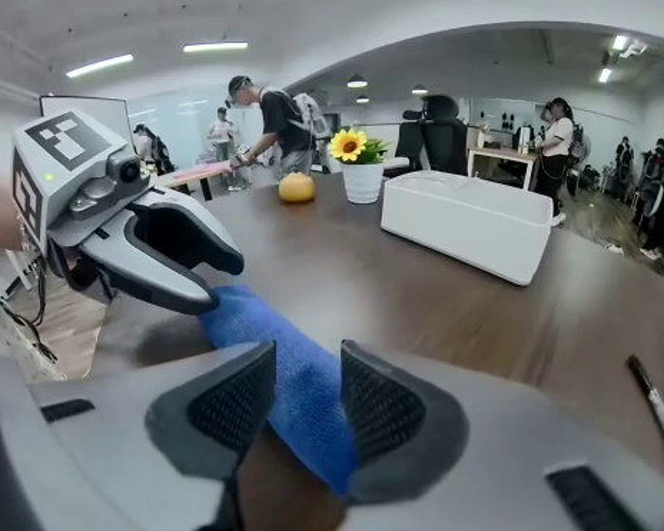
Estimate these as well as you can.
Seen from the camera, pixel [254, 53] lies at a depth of three hundred forty-one centimetres.
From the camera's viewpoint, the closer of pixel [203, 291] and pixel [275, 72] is pixel [203, 291].
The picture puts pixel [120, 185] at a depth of eleven centimetres.
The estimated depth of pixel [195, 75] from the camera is three hundred eight centimetres.
